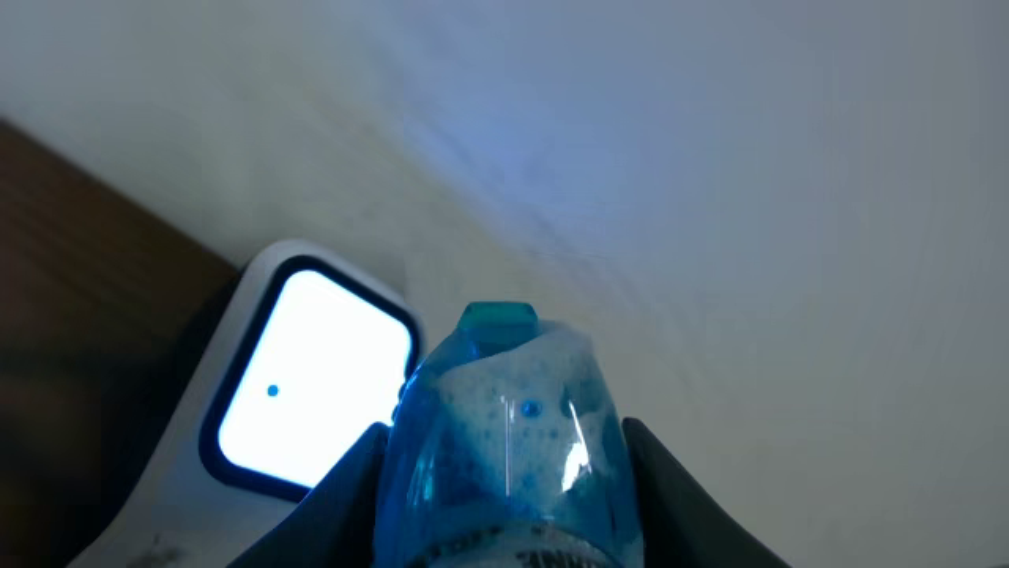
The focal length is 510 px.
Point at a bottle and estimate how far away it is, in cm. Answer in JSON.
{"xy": [506, 483], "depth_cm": 7.1}
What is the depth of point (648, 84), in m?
0.204
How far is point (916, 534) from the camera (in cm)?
49.8
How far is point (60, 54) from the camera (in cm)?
19.0
